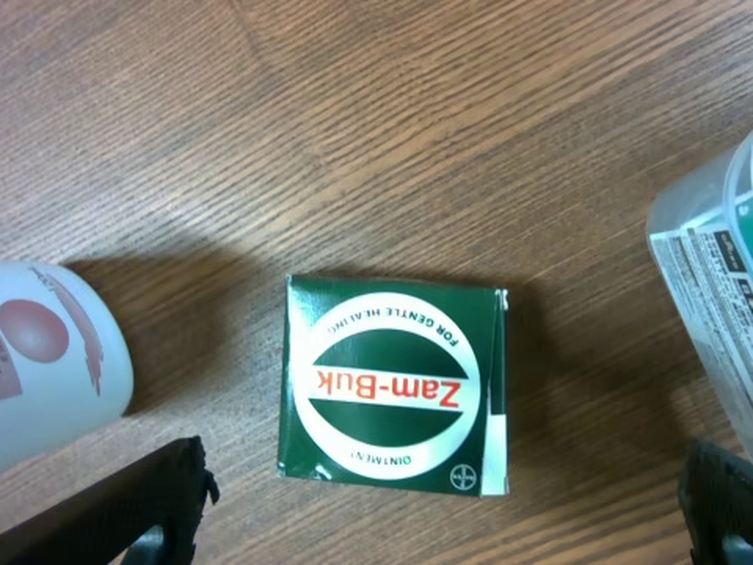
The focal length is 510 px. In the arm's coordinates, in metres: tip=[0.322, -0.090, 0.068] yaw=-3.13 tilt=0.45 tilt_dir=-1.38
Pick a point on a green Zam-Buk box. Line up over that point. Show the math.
Green Zam-Buk box: pixel (397, 386)
Spot straight below the gripper: (460, 396)
Offset right in the picture ≈ -0.018 m
Offset up in the picture ≈ 0.003 m
Picture right, in the arm's axes = (cos(yaw), sin(yaw)) = (cos(-3.13), sin(-3.13)) = (-1.000, -0.012)
Picture up, in the arm's axes = (-sin(yaw), cos(yaw)) = (0.012, -1.000)
Move = offset right * picture right + offset up * picture up = -0.018 * (-1.000, -0.012) + 0.003 * (0.012, -1.000) = (0.018, -0.003) m
Target = tip + move = (0.322, -0.090) + (0.018, -0.003) = (0.340, -0.093) m
Distance to move = sqrt(0.018^2 + (-0.003)^2) = 0.018 m
Lined up before the move (within 0.02 m)? 0.018 < 0.02, so yes
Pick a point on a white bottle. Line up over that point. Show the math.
White bottle: pixel (14, 369)
Spot straight below the gripper: (460, 396)
Offset right in the picture ≈ -0.119 m
Offset up in the picture ≈ 0.009 m
Picture right, in the arm's axes = (cos(yaw), sin(yaw)) = (cos(-3.13), sin(-3.13)) = (-1.000, -0.012)
Picture up, in the arm's axes = (-sin(yaw), cos(yaw)) = (0.012, -1.000)
Move = offset right * picture right + offset up * picture up = -0.119 * (-1.000, -0.012) + 0.009 * (0.012, -1.000) = (0.119, -0.008) m
Target = tip + move = (0.322, -0.090) + (0.119, -0.008) = (0.441, -0.098) m
Distance to move = sqrt(0.119^2 + (-0.008)^2) = 0.119 m
Lined up before the move (within 0.02 m)? 0.119 >= 0.02, so no
